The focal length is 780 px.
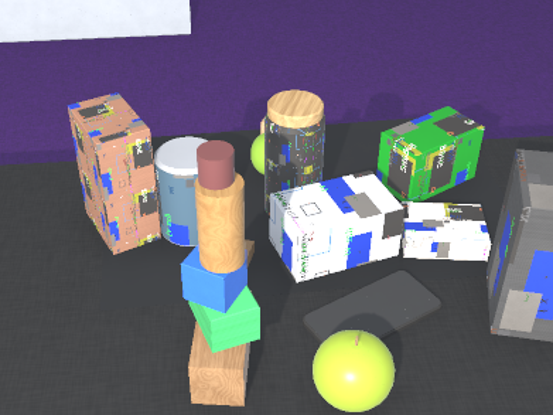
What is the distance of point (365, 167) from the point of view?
1.04m

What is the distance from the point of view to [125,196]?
2.811ft

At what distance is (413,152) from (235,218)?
36.1 cm

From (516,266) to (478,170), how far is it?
0.31 meters

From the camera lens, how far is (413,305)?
82.5 centimetres

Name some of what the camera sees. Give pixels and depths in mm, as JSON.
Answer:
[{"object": "cylinder", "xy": [215, 165], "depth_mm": 613}, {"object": "box", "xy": [116, 172], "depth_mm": 834}]

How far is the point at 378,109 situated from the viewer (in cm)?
252.5

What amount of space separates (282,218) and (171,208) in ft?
0.41

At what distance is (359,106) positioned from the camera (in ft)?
8.33

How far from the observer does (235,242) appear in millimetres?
654

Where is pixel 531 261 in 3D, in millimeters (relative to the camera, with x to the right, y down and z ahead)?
(239, 51, 740)

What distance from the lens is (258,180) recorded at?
1016mm

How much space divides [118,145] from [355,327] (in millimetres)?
313

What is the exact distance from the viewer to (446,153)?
37.81 inches

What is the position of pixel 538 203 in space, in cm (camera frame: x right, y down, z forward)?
(23.6, -0.4, 70.9)
